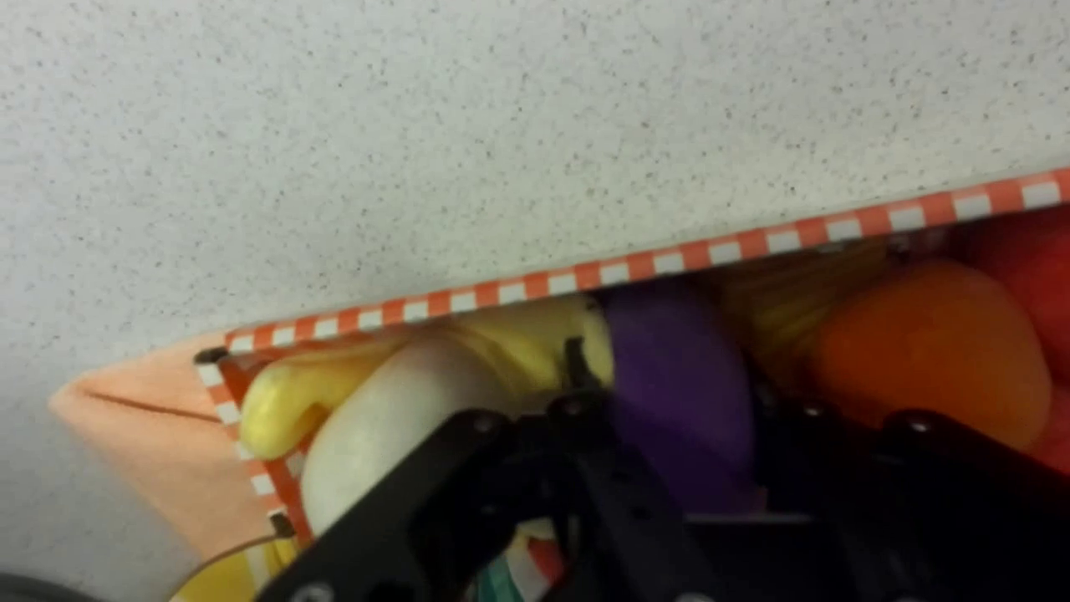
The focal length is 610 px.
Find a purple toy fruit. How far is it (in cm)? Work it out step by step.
Pixel: (680, 360)
Endpoints: (615, 406), (749, 391)
Apparent span = sqrt((749 - 615)**2 + (406 - 391)**2) = 135 px
True span ~ 3.2 cm
Distance from the camera = focal length * true span / apparent span = 610 * 3.2 / 135 = 14.5 cm
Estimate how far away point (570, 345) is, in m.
0.16
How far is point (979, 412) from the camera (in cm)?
14.7
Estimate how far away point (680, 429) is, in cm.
13.8
